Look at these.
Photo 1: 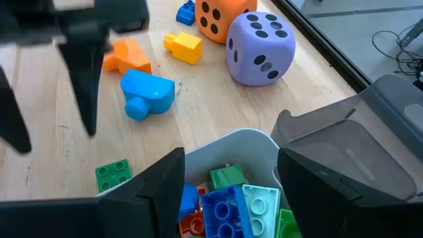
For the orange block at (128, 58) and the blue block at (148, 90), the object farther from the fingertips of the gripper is the orange block.
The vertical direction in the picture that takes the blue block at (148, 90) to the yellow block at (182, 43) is up.
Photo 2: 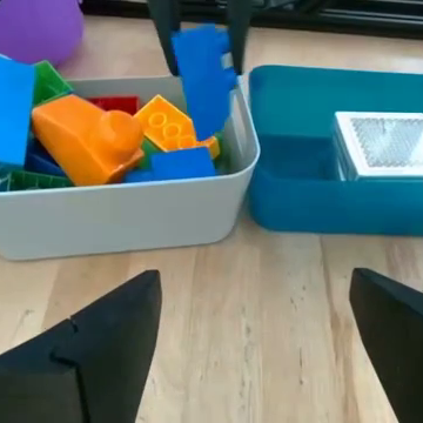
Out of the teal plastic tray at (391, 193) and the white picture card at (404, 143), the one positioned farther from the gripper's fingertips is the white picture card.
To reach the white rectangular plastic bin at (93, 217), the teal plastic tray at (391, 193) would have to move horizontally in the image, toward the left.
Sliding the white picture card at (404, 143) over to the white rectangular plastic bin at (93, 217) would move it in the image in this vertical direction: down.
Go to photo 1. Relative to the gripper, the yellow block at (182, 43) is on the left.
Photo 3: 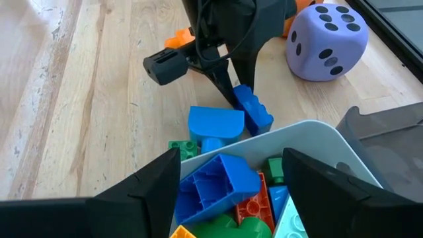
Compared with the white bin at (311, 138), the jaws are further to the left in the image.
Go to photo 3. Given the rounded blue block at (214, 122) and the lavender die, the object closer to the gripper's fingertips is the rounded blue block.
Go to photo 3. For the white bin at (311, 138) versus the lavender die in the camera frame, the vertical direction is down.
